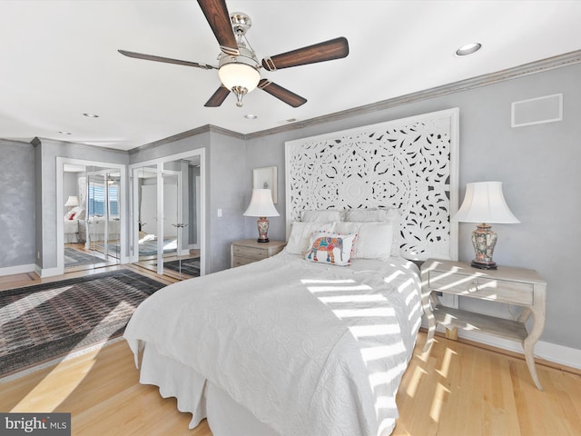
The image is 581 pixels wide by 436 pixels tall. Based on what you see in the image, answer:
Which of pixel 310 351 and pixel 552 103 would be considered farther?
pixel 552 103

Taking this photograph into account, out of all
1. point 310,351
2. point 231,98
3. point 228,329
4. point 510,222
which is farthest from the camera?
point 231,98

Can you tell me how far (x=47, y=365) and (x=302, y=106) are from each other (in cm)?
349

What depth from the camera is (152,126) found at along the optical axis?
395 centimetres

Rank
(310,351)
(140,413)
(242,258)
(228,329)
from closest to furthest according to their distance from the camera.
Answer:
(310,351) → (228,329) → (140,413) → (242,258)

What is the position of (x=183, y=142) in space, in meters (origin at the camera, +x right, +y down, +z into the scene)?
(-1.79, -1.27, 4.33)

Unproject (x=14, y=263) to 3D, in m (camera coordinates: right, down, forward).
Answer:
(-5.14, 0.86, 4.81)

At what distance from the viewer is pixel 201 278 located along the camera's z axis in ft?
6.48

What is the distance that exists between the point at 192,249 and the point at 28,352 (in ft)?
7.67

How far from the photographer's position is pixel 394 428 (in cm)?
153

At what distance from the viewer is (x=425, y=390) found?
184 centimetres

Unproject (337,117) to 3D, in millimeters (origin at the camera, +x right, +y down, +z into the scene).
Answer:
(611, -1312, 3369)

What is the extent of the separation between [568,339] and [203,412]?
2.90 metres

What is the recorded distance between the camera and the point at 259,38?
1854mm

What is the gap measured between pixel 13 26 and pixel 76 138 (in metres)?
3.51

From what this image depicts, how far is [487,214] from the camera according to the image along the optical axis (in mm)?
2096

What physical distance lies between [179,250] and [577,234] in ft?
16.6

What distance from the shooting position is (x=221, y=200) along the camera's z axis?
13.2ft

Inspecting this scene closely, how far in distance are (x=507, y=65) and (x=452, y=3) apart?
114 centimetres

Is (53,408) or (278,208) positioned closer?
(53,408)

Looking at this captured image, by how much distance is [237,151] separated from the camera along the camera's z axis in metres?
4.30

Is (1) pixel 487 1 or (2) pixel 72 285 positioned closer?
(1) pixel 487 1

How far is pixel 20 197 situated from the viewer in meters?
4.85
